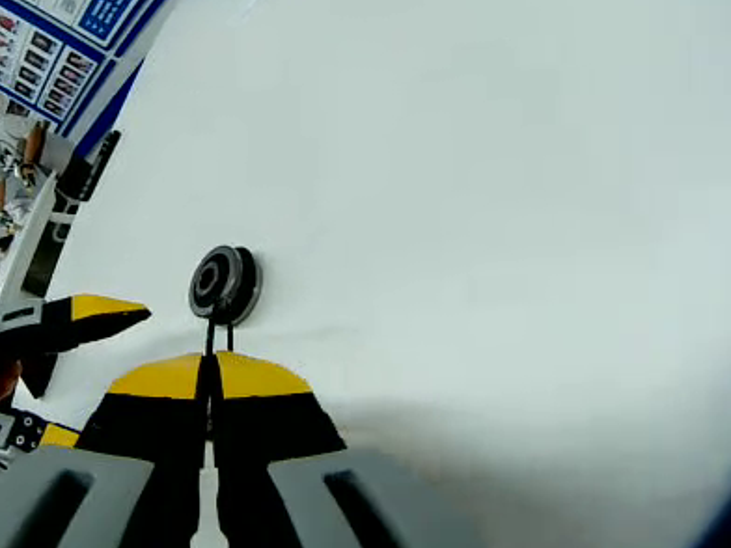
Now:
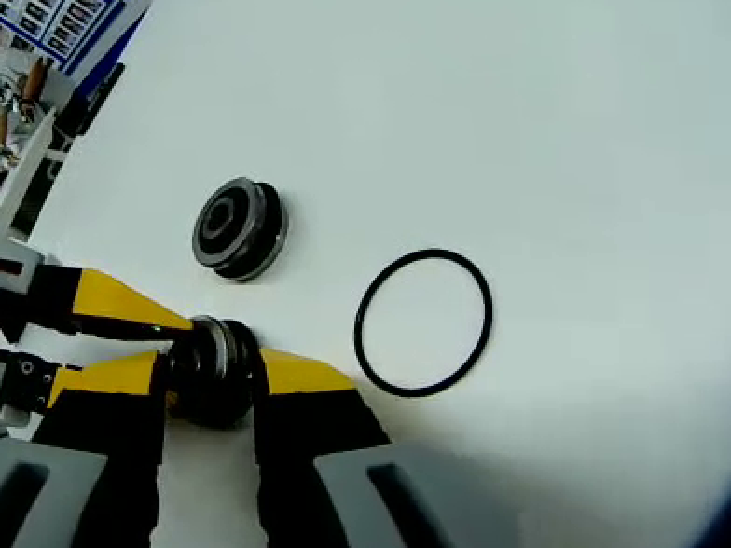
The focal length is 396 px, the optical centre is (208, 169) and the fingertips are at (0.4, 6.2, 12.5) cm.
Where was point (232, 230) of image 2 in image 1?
[217, 287]
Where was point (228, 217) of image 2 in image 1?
[214, 277]
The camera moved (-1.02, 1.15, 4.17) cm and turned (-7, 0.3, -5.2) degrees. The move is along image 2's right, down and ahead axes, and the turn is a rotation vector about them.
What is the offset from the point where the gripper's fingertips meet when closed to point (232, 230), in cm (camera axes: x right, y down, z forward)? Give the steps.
In image 1: (217, 287)
Lens distortion: small
Without the rotation = (217, 287) rotated by (7, -0.3, 5.2) degrees = (206, 236)
Parallax in x = 206 − 232 = -26 px
Pixels from centre = 206 − 208 = -2 px
Depth = (focal length × move right − pixels from centre × move ahead) ÷ parallax = (396 × (-1.02) − (-2) × 4.17) ÷ (-26) = (-403.92 − (-8.34)) ÷ (-26) = -395.58 ÷ (-26) = 15.2 cm
Right of the camera = (x − centre x) × depth ÷ focal length = (232 − 208) × 15.2 ÷ 396 = 0.9 cm
Down from the camera = (y − centre y) × depth ÷ focal length = (230 − 169) × 15.2 ÷ 396 = 2.3 cm
From the fingertips = (right, down, depth) − fingertips = (0.9, 2.3, 15.2) − (0.4, 6.2, 12.5) = (0.5, -3.9, 2.7) cm
Between the fingers? no
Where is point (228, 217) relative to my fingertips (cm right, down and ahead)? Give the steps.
In image 1: (214, 277)
Lens distortion: small
Without the rotation = (214, 277) rotated by (7, -0.3, 5.2) degrees = (204, 227)
Parallax in x = 204 − 228 = -24 px
Pixels from centre = 204 − 208 = -4 px
Depth = (focal length × move right − pixels from centre × move ahead) ÷ parallax = (396 × (-1.02) − (-4) × 4.17) ÷ (-24) = (-403.92 − (-16.68)) ÷ (-24) = -387.24 ÷ (-24) = 16.1 cm
Right of the camera = (x − centre x) × depth ÷ focal length = (228 − 208) × 16.1 ÷ 396 = 0.8 cm
Down from the camera = (y − centre y) × depth ÷ focal length = (217 − 169) × 16.1 ÷ 396 = 2.0 cm
From the fingertips = (right, down, depth) − fingertips = (0.8, 2.0, 16.1) − (0.4, 6.2, 12.5) = (0.4, -4.2, 3.6) cm
Between the fingers? no
